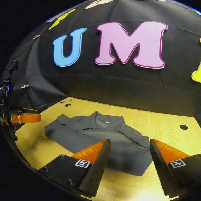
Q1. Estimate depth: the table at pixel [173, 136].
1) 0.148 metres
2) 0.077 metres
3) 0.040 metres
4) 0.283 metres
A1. 4

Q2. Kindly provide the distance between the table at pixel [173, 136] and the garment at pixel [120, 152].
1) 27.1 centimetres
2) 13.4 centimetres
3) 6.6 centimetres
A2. 1

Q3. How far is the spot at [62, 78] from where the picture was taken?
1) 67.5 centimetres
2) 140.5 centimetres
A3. 1

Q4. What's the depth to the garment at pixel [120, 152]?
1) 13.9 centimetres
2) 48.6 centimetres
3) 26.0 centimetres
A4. 3

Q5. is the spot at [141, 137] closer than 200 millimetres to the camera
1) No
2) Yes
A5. 1

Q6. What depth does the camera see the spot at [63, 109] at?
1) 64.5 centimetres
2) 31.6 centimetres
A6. 1

